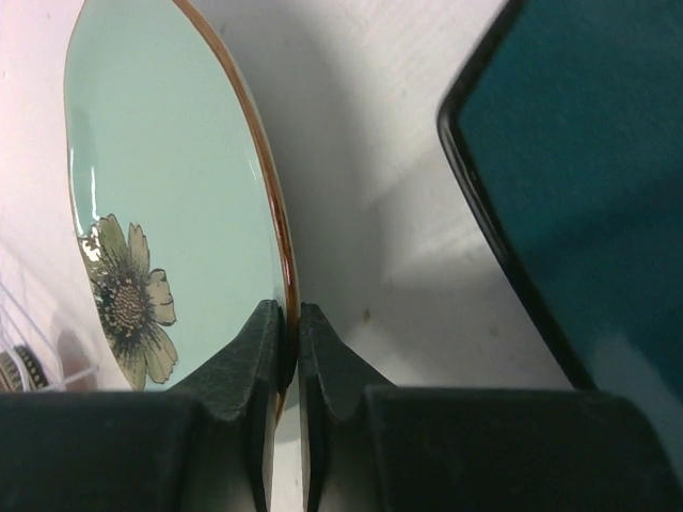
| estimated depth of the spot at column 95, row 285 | 26 centimeters |
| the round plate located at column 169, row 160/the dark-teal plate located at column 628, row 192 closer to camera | the dark-teal plate |
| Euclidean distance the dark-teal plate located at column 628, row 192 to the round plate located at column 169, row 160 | 17 centimeters |
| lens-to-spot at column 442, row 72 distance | 12 centimeters |
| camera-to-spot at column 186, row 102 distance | 18 centimeters |
